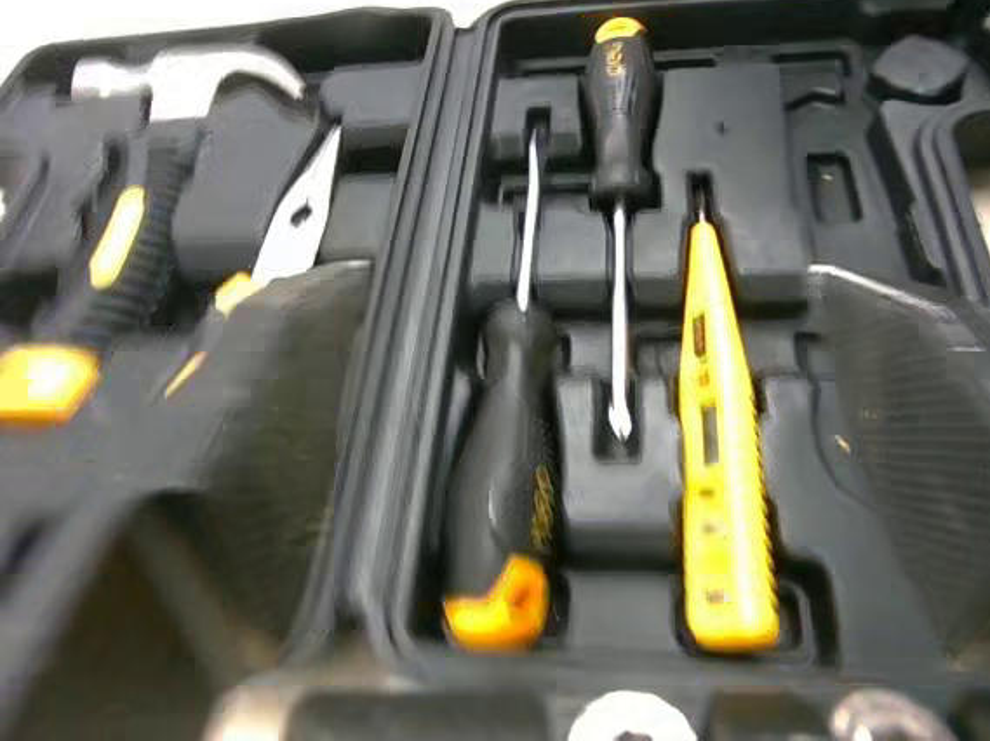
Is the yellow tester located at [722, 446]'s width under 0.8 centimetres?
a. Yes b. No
b
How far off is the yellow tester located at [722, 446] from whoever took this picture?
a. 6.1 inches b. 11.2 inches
a
